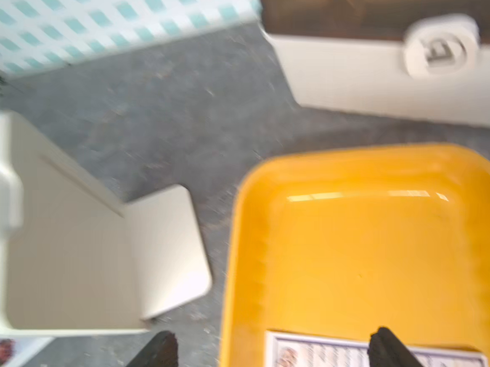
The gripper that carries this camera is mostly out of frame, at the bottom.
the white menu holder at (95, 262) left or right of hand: left
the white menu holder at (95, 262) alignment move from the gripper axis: left: 18.7 cm; down: 10.4 cm
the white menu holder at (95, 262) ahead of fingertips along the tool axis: 17.0 cm
